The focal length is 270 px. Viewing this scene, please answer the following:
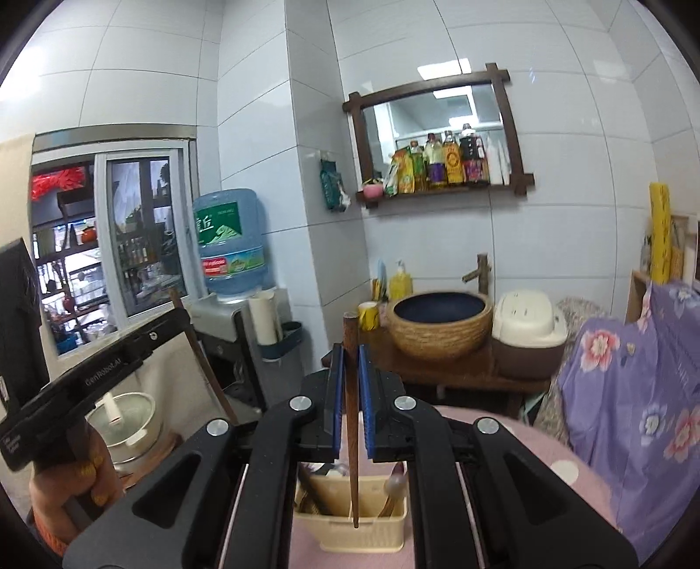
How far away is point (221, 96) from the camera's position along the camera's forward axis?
0.994 meters

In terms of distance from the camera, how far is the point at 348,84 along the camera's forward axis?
3.552 feet

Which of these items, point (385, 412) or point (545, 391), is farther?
point (545, 391)

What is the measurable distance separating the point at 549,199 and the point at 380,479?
1.088m

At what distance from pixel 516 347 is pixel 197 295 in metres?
1.213

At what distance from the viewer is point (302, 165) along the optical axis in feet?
2.915

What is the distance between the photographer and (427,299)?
105.8cm

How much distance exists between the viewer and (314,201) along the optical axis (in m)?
0.954

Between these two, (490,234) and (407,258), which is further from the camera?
(407,258)

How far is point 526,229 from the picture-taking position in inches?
35.36

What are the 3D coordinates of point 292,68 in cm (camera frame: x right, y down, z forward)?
(-23.3, -84.7, 79.4)

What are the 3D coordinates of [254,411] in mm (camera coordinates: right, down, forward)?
(-381, 509, 926)

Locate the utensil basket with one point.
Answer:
(361, 528)

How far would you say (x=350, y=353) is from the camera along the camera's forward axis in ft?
0.386

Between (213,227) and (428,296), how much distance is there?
85.8cm

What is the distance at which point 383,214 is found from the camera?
1196mm

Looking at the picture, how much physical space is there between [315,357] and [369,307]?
1.032ft

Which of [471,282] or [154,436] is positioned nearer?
[154,436]
